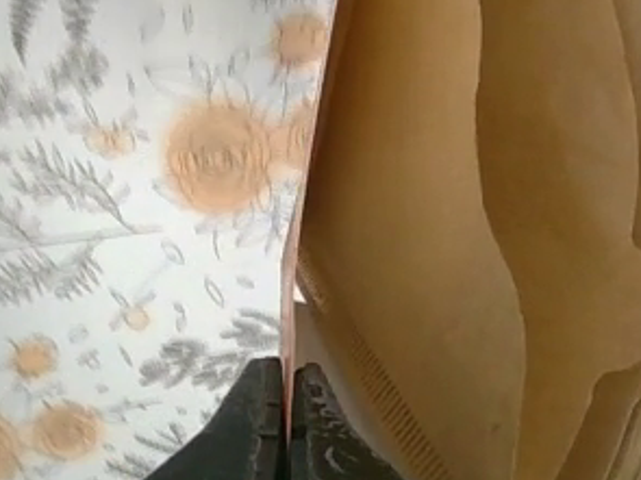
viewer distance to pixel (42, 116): 32.3 cm.
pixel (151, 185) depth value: 33.7 cm.
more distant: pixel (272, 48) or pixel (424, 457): Pixel (272, 48).
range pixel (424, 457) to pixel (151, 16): 22.3 cm.
